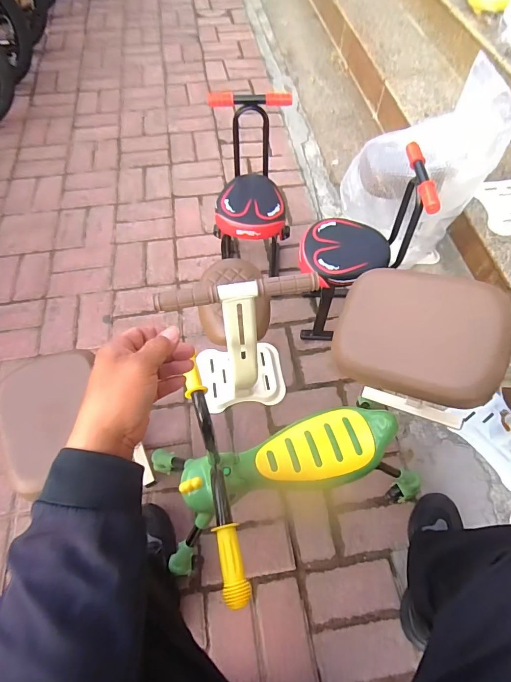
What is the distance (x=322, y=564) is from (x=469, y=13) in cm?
190.5

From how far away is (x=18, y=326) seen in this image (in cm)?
109.5

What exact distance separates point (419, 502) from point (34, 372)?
859 millimetres

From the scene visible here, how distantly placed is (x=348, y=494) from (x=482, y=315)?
0.521 m

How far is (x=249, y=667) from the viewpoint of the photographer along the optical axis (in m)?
0.709

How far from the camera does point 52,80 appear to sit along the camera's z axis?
1.671 meters

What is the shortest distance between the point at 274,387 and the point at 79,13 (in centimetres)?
234.1

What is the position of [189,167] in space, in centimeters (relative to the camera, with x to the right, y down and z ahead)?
(-24.8, -64.9, 139.8)

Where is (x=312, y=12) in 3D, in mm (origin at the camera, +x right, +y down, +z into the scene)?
(305, -1771, 2018)

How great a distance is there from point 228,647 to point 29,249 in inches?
48.29

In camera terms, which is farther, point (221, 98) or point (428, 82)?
point (428, 82)

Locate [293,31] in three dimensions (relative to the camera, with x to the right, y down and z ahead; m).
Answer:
(0.202, -1.628, 1.970)

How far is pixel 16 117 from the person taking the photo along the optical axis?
150.5 centimetres

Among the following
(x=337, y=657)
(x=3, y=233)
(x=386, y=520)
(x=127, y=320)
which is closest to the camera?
(x=337, y=657)

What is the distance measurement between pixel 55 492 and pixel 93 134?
5.226ft

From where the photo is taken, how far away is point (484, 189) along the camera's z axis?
1.156 m

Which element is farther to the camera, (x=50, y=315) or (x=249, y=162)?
(x=249, y=162)

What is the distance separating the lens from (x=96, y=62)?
174.6 cm

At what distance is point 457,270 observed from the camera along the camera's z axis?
1173 mm

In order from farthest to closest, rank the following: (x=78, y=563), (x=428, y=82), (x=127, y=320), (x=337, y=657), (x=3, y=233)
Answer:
(x=428, y=82)
(x=3, y=233)
(x=127, y=320)
(x=337, y=657)
(x=78, y=563)

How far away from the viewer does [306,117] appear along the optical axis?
1648 mm

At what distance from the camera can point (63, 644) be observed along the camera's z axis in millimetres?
266

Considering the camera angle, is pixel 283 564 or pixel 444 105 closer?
pixel 283 564
